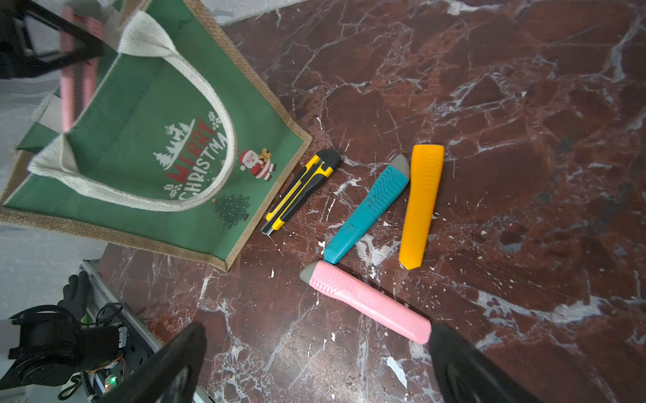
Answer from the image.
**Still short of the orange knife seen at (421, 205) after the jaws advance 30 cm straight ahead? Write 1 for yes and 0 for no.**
0

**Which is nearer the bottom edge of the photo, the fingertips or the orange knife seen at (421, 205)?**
The fingertips are nearer the bottom of the photo than the orange knife seen at (421, 205).

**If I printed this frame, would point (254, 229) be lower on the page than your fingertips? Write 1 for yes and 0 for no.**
0.

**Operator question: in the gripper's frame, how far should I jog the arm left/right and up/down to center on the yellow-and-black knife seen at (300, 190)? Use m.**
Go 0.024 m left and 0.047 m down.

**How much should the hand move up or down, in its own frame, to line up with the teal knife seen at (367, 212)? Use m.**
Move 0.050 m down.

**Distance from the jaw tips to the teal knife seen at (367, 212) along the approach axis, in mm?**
Approx. 187 mm.

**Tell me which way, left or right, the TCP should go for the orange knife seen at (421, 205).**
It's right for the orange knife seen at (421, 205).

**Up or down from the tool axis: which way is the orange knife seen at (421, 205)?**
Move the gripper down.

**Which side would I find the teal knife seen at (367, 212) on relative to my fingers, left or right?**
Right!

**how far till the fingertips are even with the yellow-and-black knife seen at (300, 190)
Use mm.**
Approx. 246 mm.

